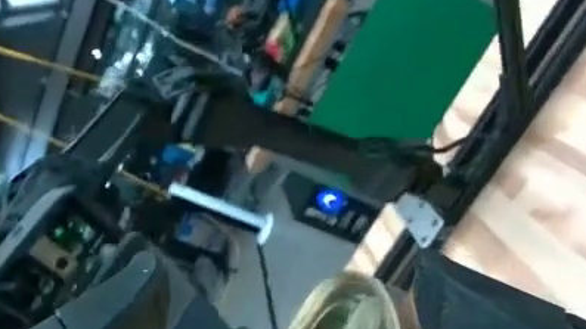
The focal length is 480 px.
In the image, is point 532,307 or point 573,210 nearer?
point 532,307

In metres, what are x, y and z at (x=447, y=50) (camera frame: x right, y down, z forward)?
(0.530, -0.390, 1.739)

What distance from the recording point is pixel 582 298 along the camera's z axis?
1.558 ft

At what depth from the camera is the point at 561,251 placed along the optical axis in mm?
517

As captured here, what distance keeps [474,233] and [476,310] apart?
603 millimetres

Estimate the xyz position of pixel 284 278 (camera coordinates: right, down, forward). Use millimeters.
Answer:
(-71, 822, 3414)

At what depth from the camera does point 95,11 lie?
3975 mm

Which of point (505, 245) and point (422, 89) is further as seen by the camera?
point (422, 89)

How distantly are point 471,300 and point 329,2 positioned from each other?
188.0 cm

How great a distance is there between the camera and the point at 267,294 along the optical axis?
11.686ft

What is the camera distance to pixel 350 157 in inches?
23.99

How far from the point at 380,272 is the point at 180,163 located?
3831 mm

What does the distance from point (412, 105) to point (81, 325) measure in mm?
1808

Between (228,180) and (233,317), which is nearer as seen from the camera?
(233,317)

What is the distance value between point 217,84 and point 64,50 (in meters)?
4.035

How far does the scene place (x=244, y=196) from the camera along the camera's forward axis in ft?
15.626

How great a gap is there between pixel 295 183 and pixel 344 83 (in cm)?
79.7

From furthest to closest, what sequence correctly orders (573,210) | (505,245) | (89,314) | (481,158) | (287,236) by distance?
(287,236), (481,158), (505,245), (573,210), (89,314)

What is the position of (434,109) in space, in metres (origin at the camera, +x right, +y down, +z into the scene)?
(0.506, -0.194, 1.803)

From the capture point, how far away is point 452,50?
5.705 ft

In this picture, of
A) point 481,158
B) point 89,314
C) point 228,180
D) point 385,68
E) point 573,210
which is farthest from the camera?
point 228,180

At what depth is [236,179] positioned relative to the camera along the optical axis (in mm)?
4731

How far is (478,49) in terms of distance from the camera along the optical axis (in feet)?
5.696
